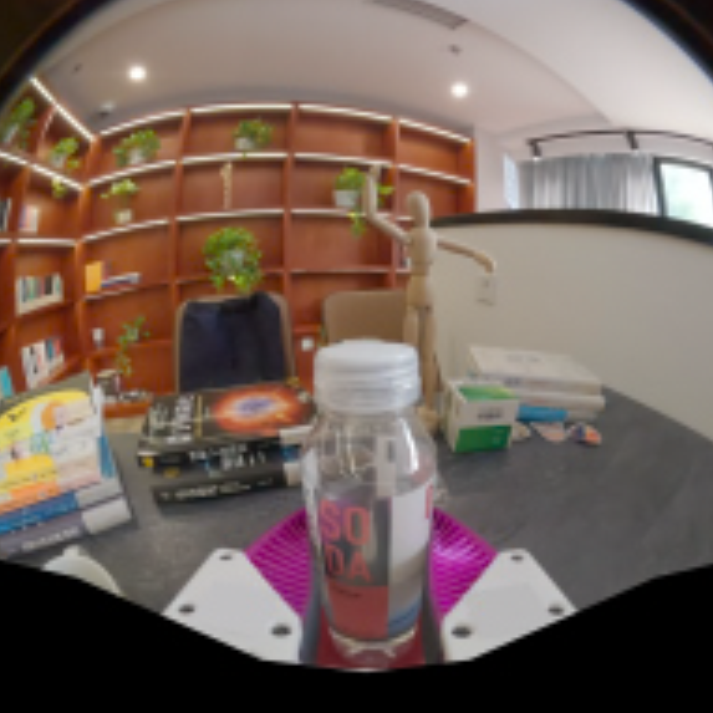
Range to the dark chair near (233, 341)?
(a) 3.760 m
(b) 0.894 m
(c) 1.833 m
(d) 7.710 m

b

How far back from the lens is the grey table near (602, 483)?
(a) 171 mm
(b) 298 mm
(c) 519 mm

b

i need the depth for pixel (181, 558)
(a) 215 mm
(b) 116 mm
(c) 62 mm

a

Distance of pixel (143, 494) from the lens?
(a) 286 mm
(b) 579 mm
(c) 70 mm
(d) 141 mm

a

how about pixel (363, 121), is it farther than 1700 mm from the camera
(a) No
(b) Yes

b

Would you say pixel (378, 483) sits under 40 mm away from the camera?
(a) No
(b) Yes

a

